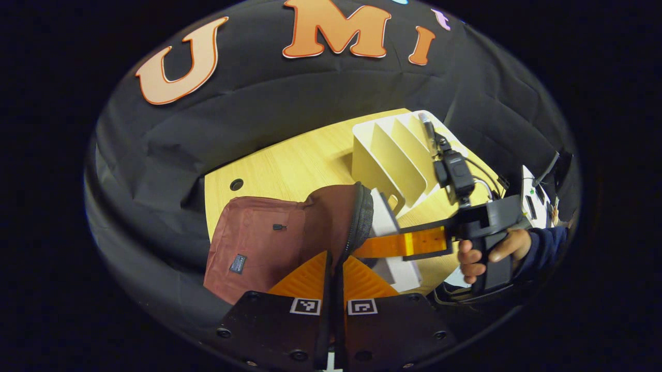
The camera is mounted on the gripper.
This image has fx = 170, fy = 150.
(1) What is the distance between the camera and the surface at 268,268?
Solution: 30.5 centimeters
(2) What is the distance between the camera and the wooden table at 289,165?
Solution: 57.2 centimeters
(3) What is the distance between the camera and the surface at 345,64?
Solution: 39.7 centimeters
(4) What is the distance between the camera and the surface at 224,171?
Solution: 55.3 centimeters
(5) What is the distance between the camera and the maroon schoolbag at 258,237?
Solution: 34.7 centimeters
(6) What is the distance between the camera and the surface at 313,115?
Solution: 57.9 centimeters
